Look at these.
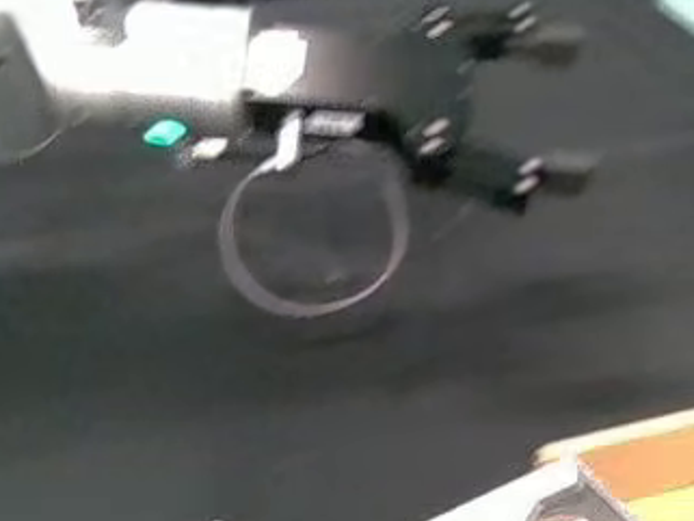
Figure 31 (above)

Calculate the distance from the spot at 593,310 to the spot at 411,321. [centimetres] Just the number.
9.1
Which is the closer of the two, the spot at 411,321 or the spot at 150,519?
spot at 150,519
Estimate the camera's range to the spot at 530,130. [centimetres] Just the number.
56.3
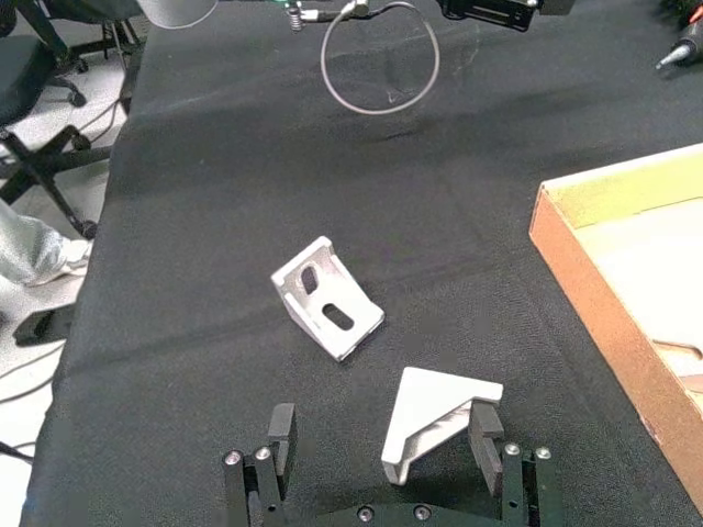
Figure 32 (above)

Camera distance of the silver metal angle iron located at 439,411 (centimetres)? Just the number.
16.5
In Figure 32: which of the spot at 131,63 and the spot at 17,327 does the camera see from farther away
spot at 131,63
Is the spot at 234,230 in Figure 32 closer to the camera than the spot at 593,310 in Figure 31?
yes
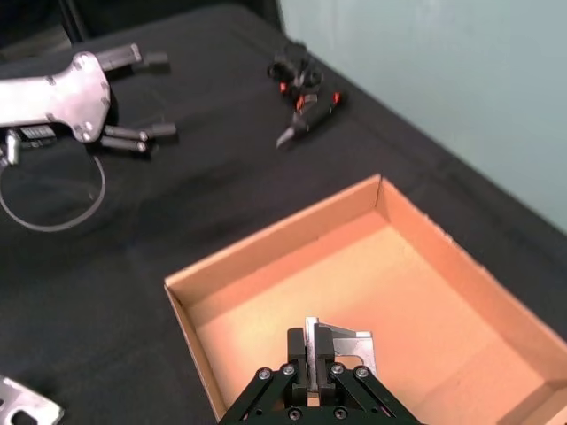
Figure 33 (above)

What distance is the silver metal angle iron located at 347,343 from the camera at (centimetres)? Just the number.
15.3
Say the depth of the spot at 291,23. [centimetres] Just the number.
106.0
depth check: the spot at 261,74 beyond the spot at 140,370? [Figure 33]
yes
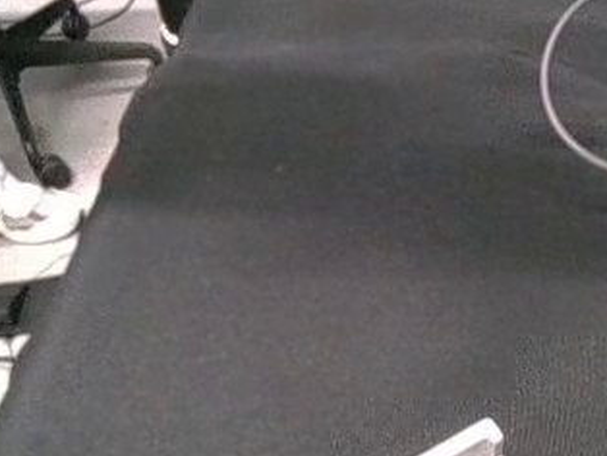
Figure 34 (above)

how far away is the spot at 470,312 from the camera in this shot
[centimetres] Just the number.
27.3
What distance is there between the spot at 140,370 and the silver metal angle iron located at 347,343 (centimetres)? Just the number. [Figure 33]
17.7
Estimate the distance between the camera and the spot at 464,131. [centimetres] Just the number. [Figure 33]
66.6
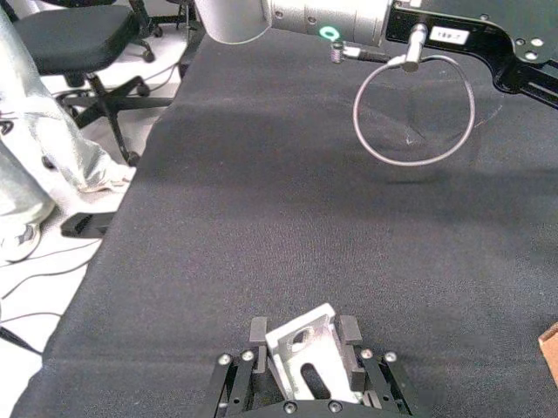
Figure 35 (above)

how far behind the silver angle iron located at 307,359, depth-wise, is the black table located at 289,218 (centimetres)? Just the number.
7.2
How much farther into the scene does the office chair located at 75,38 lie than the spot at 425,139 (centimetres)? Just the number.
86.3
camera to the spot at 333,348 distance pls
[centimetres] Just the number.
18.5
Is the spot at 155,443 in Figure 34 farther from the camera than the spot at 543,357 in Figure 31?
no
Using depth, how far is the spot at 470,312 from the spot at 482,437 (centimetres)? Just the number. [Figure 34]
8.5
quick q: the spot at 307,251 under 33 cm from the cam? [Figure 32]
yes
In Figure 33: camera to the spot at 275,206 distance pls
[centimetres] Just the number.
34.6
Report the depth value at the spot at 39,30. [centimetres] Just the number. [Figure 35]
123.7
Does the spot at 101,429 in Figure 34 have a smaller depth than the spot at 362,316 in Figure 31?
yes
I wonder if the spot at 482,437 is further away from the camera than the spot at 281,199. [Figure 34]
no
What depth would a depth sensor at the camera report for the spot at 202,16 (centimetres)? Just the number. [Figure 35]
25.3
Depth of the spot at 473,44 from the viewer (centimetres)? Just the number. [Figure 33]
57.6
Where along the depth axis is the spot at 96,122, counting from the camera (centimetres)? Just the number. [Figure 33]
27.4
